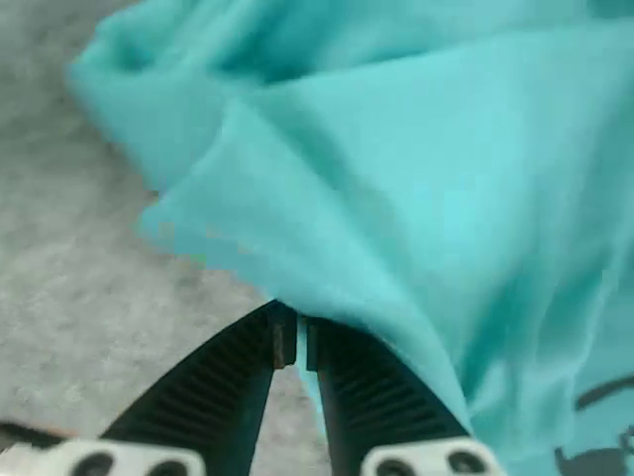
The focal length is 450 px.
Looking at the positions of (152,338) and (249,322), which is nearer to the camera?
(249,322)

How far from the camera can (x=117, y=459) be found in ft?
0.23

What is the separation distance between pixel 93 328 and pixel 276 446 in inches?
3.69

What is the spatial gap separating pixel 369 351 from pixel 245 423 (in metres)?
0.03

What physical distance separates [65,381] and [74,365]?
0.50 inches

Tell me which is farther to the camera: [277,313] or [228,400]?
[277,313]

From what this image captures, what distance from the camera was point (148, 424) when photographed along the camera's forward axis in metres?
0.08

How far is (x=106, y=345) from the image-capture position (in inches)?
6.72

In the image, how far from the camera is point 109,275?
150 mm

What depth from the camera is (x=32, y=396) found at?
0.19 metres

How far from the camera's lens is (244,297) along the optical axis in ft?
0.49

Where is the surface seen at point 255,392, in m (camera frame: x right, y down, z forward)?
(-0.013, 0.035, 0.100)

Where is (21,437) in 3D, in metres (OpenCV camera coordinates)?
(-0.148, 0.103, 0.226)

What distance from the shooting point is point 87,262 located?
148 millimetres

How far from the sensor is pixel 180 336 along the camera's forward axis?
0.16 meters

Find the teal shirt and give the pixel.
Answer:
(416, 189)

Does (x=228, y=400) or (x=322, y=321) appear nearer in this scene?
(x=228, y=400)

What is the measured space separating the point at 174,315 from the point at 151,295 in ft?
0.04
